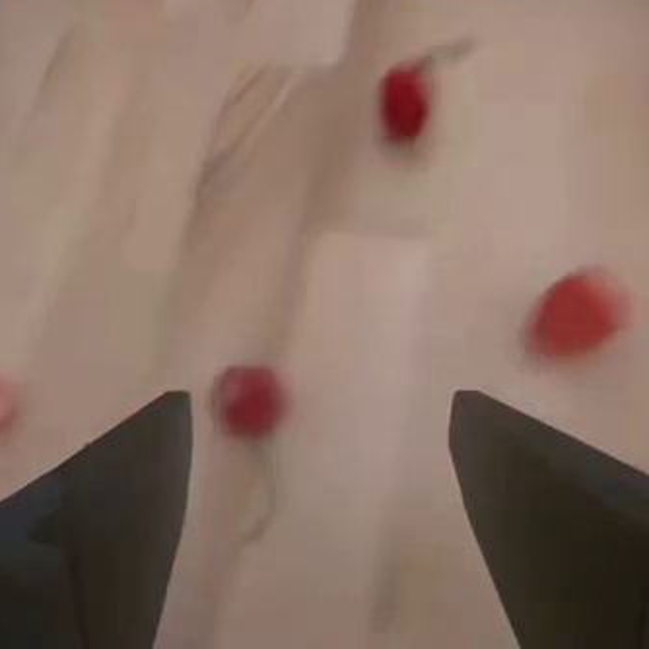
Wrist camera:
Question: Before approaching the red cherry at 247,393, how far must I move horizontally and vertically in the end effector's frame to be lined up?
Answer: left by 0.018 m; down by 0.042 m

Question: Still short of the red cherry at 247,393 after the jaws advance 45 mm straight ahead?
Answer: yes

